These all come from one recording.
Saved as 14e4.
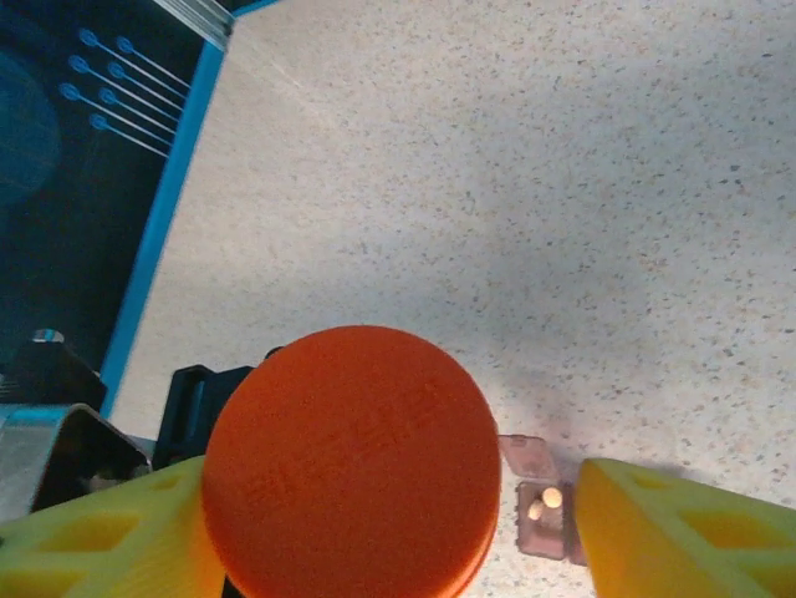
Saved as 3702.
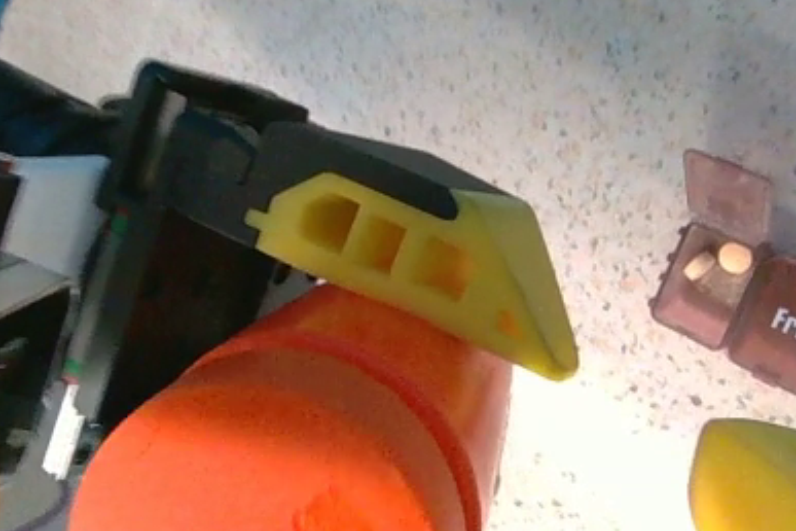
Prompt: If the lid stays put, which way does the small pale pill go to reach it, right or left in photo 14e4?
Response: left

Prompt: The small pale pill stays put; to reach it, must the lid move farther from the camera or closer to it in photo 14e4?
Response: farther

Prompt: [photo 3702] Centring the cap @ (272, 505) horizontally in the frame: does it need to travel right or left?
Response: right

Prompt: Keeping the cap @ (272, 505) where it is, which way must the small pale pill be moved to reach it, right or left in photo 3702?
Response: left

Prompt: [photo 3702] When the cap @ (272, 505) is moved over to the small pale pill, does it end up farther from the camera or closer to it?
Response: farther

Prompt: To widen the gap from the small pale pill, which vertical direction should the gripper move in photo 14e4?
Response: up

